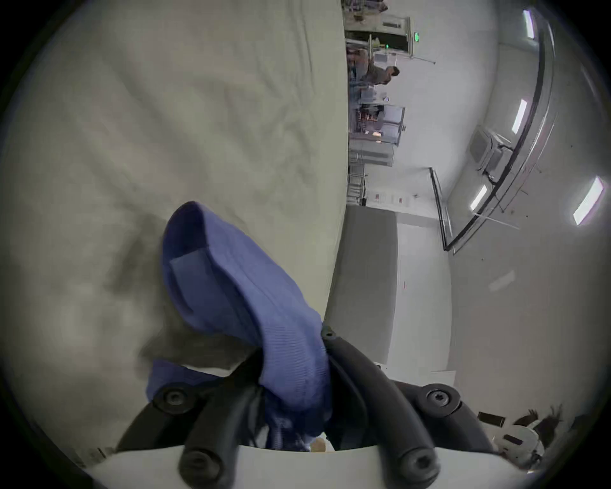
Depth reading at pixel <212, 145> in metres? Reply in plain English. The camera is 0.11 meters from pixel <212, 145>.
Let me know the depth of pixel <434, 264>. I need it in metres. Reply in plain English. 6.44 meters, roughly.
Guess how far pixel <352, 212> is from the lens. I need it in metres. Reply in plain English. Estimated at 1.65 meters.
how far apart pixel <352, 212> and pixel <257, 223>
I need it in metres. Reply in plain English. 1.56 meters or so.
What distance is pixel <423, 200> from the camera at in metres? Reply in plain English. Roughly 7.50 meters from the viewpoint.
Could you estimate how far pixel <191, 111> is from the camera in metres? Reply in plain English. I'd estimate 0.08 meters.
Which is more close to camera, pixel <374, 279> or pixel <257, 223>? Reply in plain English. Pixel <257, 223>.
